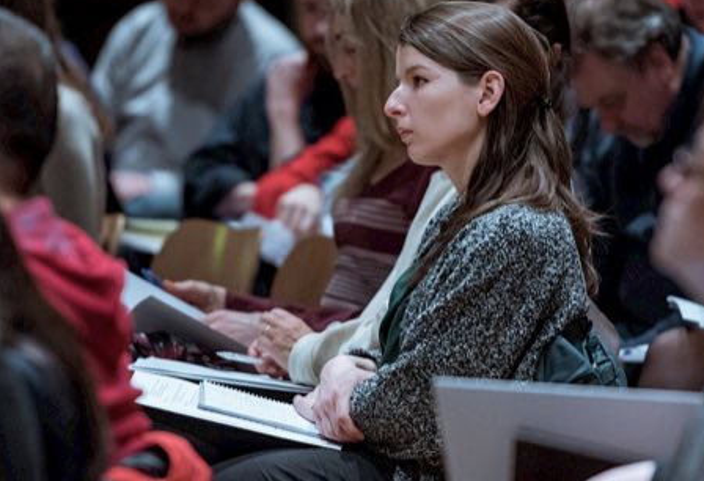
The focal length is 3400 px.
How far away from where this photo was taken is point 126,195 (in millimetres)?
9729

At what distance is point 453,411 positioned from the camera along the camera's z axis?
4.11 m

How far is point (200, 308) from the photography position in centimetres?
708

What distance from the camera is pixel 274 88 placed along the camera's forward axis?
8.90m

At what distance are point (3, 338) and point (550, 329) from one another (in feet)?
4.79

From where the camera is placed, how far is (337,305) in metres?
6.59

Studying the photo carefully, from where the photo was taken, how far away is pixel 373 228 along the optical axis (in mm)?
6482

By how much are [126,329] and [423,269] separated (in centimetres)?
111

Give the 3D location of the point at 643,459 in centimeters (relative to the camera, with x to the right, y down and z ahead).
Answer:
(35, 27, 414)

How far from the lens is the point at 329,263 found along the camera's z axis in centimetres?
709

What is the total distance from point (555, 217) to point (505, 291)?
0.52 feet

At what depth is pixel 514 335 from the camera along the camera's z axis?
4979mm

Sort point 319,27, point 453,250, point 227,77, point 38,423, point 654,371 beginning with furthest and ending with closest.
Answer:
point 227,77 > point 319,27 > point 654,371 > point 453,250 > point 38,423

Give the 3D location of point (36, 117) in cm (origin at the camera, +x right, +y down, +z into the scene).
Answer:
(-37, -15, 403)

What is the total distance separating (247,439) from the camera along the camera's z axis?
5.69 metres

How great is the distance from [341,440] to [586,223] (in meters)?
0.55

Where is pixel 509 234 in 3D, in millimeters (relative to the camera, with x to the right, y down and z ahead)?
(231, -8, 4977)

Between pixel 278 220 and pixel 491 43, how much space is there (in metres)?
2.94

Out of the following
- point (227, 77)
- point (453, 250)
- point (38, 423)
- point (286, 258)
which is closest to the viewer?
point (38, 423)

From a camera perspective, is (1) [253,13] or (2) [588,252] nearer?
(2) [588,252]

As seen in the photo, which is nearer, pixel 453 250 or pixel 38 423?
pixel 38 423

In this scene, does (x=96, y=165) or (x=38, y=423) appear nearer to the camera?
(x=38, y=423)

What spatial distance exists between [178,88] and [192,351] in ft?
14.8
